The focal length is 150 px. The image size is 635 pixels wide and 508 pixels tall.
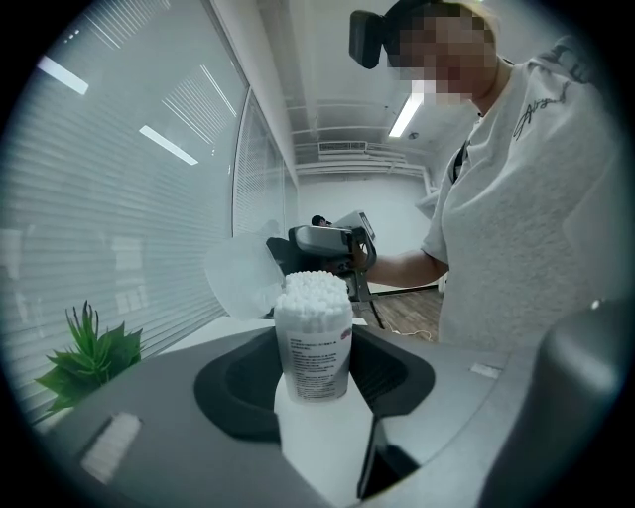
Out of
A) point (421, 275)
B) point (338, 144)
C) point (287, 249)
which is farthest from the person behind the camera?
point (338, 144)

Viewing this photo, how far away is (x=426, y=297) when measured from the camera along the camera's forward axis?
106.45 inches

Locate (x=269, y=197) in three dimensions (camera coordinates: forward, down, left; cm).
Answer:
(127.8, -50.7, 42.4)

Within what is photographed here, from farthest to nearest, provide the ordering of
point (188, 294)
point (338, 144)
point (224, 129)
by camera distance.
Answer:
1. point (338, 144)
2. point (224, 129)
3. point (188, 294)

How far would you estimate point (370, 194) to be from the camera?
9.665ft

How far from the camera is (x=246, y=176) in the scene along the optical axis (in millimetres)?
852

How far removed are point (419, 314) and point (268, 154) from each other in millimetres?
2964

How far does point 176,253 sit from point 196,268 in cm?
10.7

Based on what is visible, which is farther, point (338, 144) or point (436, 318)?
point (338, 144)

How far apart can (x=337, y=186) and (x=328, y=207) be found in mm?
530

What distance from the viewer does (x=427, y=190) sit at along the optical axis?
2.498 meters

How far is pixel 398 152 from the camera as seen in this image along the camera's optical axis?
252.4 cm

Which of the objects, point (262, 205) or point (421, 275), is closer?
point (421, 275)

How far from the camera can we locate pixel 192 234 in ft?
1.504

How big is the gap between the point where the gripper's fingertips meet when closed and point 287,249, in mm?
114

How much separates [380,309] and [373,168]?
2.667 metres

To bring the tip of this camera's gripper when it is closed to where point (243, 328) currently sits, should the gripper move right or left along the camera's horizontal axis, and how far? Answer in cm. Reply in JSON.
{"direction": "left", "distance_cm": 26.5}

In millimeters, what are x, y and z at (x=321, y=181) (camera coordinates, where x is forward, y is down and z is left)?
(2959, -1528, -119)

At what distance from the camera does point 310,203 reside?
2928 millimetres

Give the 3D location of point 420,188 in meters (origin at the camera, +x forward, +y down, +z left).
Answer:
(2.932, -1.542, -2.427)

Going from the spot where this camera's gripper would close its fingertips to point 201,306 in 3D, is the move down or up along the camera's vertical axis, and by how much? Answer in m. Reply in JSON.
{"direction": "down", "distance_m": 0.147}

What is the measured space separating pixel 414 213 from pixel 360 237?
3.523 m

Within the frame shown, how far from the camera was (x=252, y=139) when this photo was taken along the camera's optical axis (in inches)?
35.35

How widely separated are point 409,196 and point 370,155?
1.288 meters

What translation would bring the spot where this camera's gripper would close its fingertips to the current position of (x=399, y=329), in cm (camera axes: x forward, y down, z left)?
(159.7, 95.1, -108.6)

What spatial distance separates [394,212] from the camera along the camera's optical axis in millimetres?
2931
